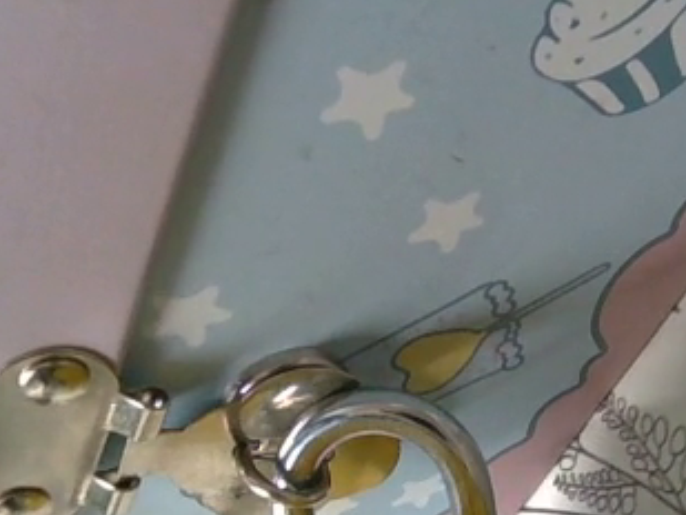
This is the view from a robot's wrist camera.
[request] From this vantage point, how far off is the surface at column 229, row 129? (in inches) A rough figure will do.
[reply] 3 in.
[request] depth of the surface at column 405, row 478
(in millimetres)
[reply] That's 108 mm.
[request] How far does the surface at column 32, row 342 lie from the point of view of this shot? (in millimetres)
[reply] 76 mm, roughly.
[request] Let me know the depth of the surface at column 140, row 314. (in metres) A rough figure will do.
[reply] About 0.08 m.
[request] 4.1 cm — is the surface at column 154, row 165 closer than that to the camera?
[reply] No
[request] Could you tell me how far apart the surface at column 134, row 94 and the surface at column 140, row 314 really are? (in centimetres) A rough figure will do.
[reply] approx 2 cm
